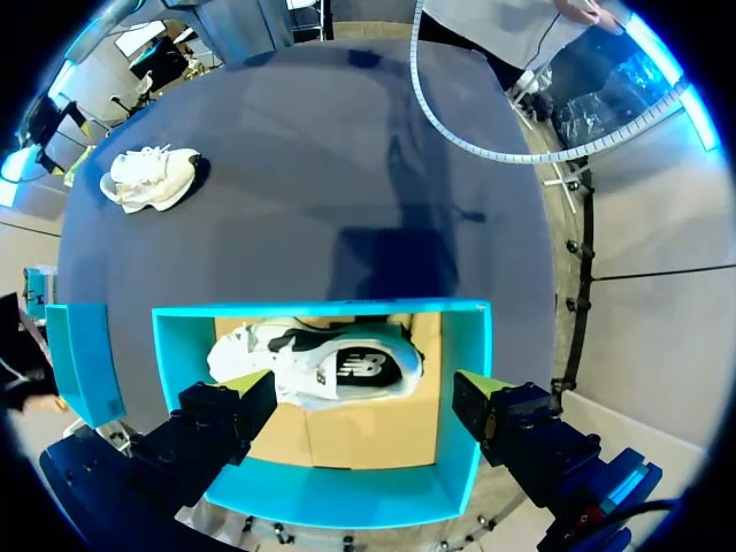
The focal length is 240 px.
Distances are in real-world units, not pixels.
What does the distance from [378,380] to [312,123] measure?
42.9 cm

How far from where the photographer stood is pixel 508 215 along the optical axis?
0.357 m

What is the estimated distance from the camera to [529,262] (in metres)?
0.352

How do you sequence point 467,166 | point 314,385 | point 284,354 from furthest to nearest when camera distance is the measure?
1. point 467,166
2. point 284,354
3. point 314,385

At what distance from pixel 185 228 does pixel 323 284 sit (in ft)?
0.956

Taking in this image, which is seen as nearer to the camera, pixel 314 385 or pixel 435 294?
pixel 314 385

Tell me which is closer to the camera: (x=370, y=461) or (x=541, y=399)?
(x=541, y=399)

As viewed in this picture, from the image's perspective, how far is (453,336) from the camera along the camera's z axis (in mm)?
297

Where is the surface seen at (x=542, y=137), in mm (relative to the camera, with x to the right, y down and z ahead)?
(1273, -1042, 1179)

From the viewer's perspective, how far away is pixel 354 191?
35.6 centimetres

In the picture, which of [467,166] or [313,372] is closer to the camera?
[313,372]

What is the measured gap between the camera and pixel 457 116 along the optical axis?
36.8cm

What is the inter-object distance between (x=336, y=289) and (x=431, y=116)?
356 mm

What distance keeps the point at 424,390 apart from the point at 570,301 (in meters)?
1.389

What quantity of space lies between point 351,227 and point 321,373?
21.2cm

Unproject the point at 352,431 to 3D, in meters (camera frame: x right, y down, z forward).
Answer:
(-0.022, 0.237, 0.331)

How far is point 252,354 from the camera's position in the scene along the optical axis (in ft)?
0.865

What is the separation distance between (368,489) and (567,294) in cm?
151.9

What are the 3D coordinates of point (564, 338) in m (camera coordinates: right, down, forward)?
(1.223, 0.354, 1.105)

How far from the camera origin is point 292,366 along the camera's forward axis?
245mm

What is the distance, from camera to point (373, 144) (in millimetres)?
361

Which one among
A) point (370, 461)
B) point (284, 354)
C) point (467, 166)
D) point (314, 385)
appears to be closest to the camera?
point (314, 385)

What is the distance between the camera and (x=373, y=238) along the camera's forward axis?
35.2cm
